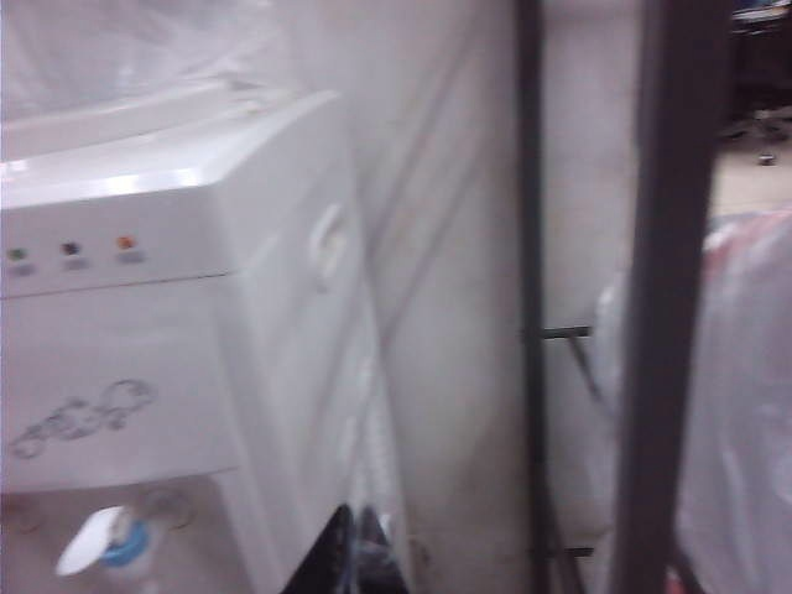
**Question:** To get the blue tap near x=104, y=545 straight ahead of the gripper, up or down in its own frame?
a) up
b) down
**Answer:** b)

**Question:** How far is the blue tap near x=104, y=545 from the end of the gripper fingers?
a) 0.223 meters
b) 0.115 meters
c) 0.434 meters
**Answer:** a)

